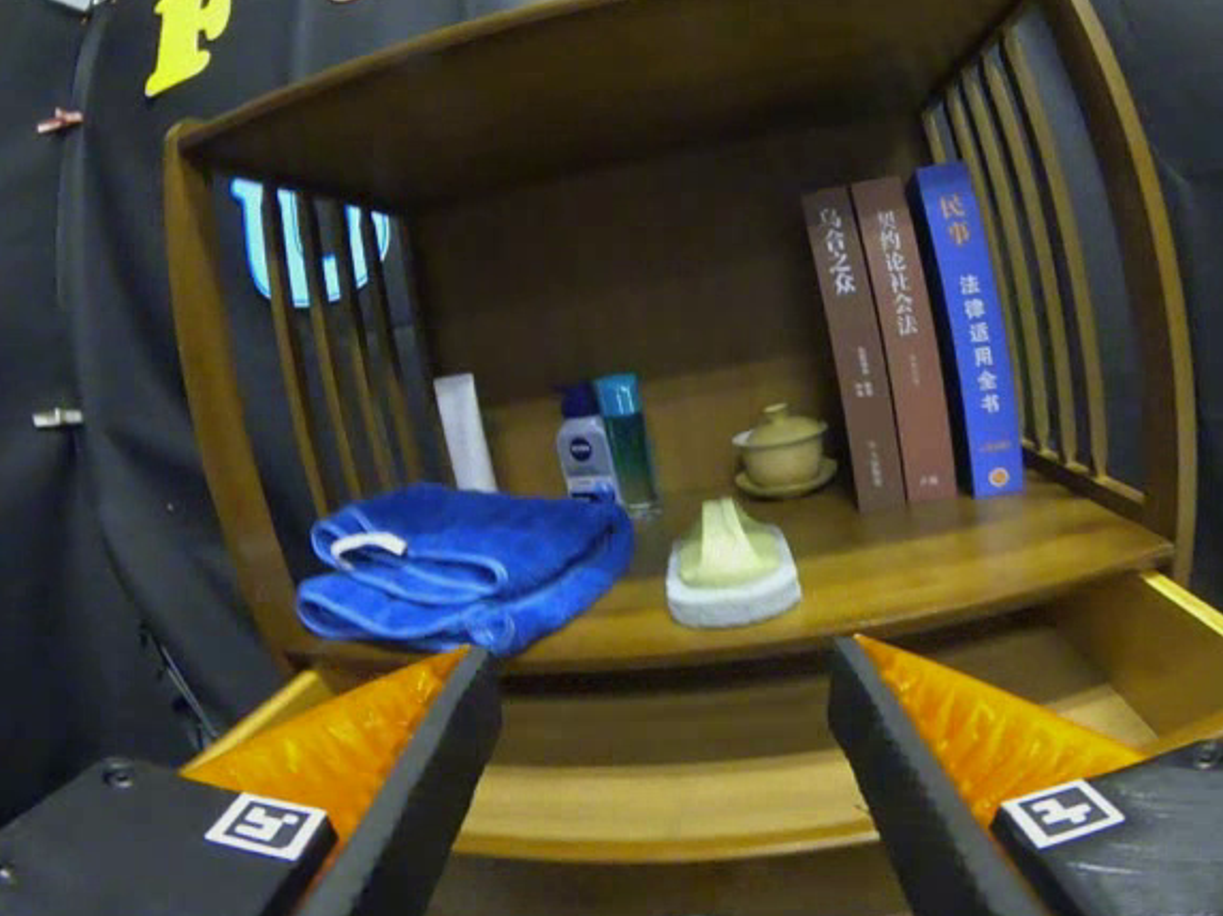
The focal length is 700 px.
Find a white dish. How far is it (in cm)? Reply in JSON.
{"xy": [731, 569], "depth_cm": 35.6}
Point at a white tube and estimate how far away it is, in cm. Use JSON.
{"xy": [464, 434], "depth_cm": 61.4}
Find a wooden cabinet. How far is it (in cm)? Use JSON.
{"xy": [671, 69], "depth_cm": 42.2}
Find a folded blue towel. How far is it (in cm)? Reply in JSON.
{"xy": [459, 564], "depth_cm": 38.4}
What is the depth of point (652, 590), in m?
0.418
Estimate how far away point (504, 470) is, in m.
0.695
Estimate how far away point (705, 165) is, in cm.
64.2
